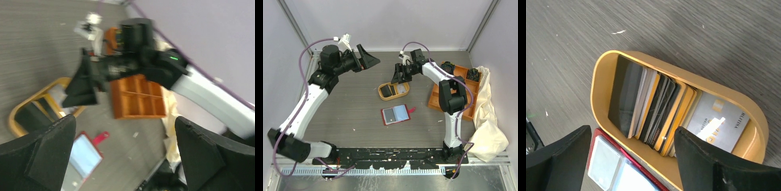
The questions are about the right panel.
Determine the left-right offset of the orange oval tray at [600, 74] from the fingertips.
3.8 cm to the left or so.
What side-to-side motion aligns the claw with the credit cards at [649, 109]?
1.8 cm to the right, more or less.
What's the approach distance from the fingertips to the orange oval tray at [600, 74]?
It's 9.6 cm.
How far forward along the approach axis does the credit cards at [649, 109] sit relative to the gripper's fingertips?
4.8 cm ahead.
